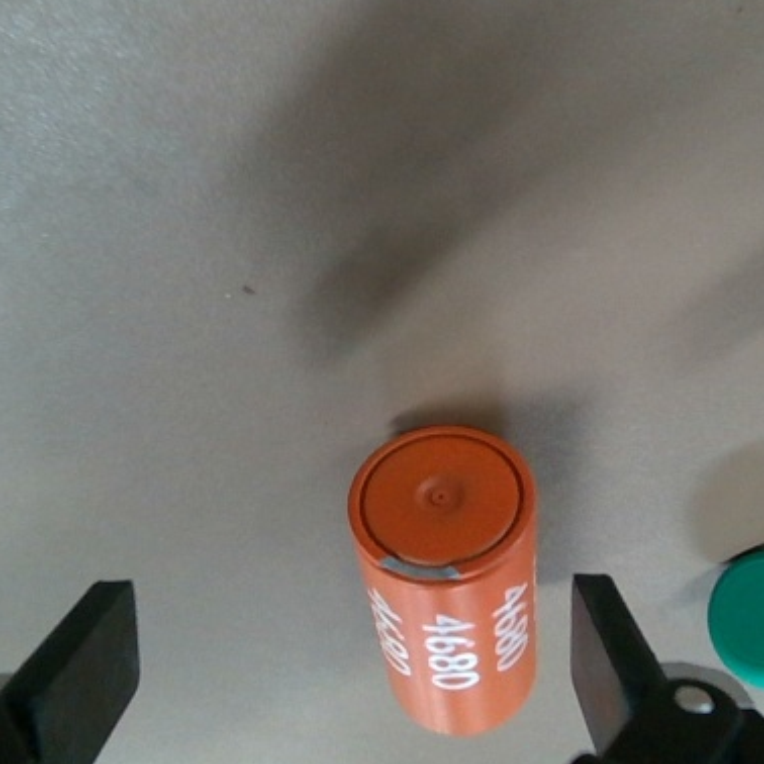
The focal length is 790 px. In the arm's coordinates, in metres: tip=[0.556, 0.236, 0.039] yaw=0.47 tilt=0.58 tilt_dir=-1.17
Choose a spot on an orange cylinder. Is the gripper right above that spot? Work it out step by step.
Orange cylinder: at (443, 498)
Where the gripper would land: (366, 501)
Offset right in the picture ≈ 0.018 m
Offset up in the picture ≈ -0.001 m
Picture right, in the arm's axes = (cos(yaw), sin(yaw)) = (cos(0.47), sin(0.47)) = (0.892, 0.453)
Picture up, in the arm's axes = (-sin(yaw), cos(yaw)) = (-0.453, 0.892)
Move = offset right × picture right + offset up × picture up = 0.018 × (0.892, 0.453) + (-0.001) × (-0.453, 0.892) = (0.017, 0.007) m
Target = tip + move = (0.556, 0.236) + (0.017, 0.007) = (0.573, 0.243) m
Length of the move = √(0.017² + 0.007²) = 0.018 m
Lined up (within 0.02 m)? 0.018 < 0.02, so yes
